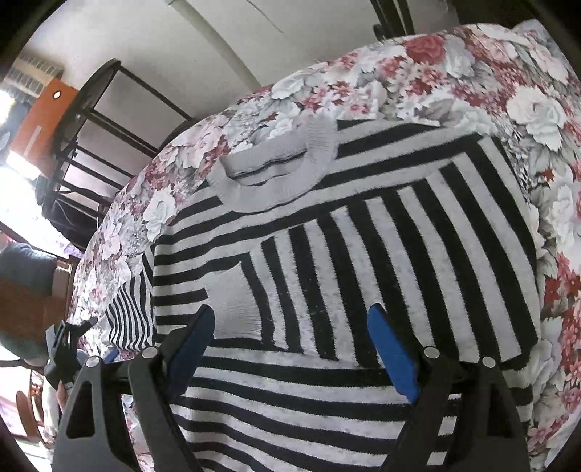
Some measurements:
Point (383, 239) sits 154 mm from the camera.
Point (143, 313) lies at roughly 287 mm from the camera.
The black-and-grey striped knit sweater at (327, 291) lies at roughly 164 mm from the camera.
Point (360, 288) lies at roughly 154 mm from the camera.
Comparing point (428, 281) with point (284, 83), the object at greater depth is point (284, 83).
